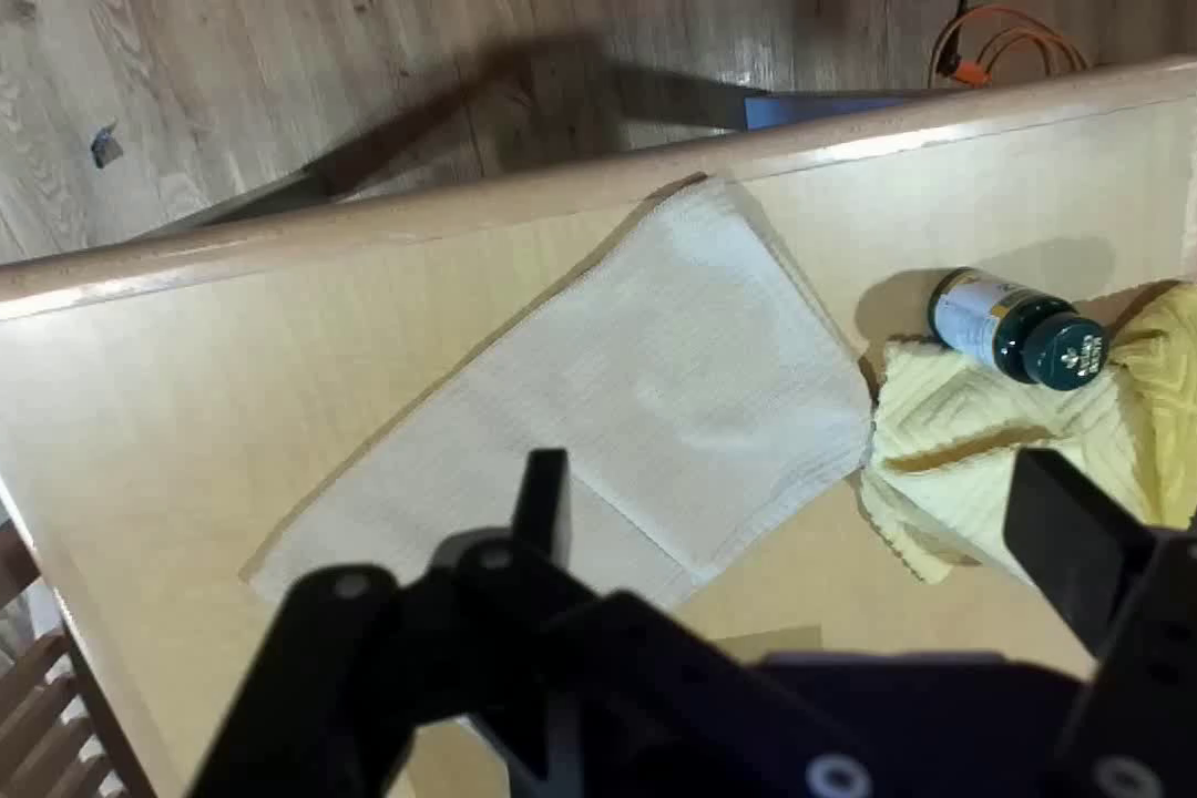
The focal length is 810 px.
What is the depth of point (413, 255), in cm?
44.3
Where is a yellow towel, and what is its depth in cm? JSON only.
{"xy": [1127, 425], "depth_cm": 48.6}
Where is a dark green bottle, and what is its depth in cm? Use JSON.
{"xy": [1004, 323], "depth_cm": 43.9}
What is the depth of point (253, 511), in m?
0.478
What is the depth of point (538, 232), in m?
0.451
